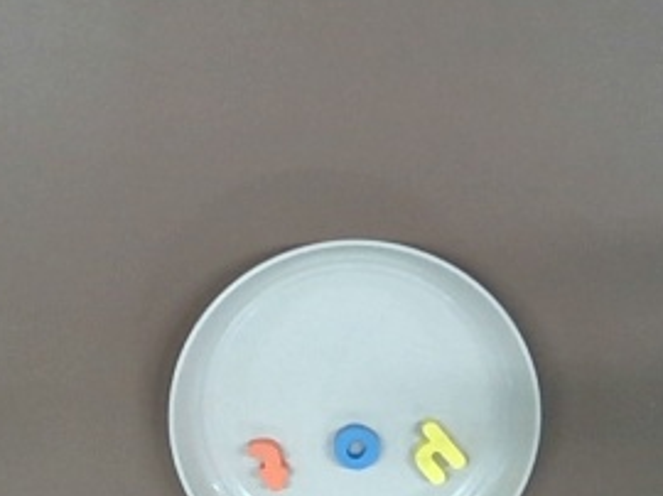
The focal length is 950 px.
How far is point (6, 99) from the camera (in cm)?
50.3
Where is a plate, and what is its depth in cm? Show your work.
Pixel: (357, 413)
Edges: (170, 416), (541, 416)
Size in pixels = 541 - 170 = 371 px
True size ≈ 19.8 cm
Depth = focal length * true size / size in pixels = 950 * 19.8 / 371 = 50.7 cm
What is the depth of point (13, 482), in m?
0.541
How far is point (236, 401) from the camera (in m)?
0.527
